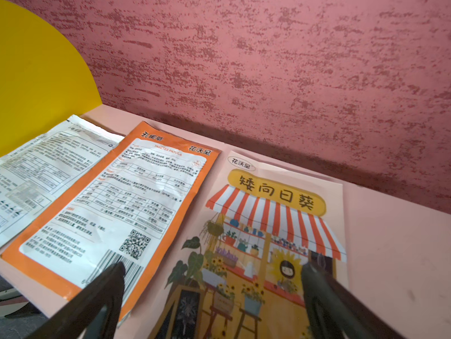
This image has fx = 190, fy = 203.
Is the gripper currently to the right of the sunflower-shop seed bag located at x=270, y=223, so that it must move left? No
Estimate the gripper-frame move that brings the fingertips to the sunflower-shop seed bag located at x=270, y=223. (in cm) Right: 4.9 cm; down: 2.1 cm; forward: 5.8 cm
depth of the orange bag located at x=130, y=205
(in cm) 16.2 cm
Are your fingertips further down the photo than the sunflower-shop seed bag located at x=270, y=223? Yes
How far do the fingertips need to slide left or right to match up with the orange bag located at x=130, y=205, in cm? Left: 6.9 cm
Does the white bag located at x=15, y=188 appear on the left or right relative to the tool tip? Left
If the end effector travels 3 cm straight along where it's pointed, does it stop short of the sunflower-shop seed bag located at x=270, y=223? Yes
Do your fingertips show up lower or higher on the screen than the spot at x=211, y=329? Higher
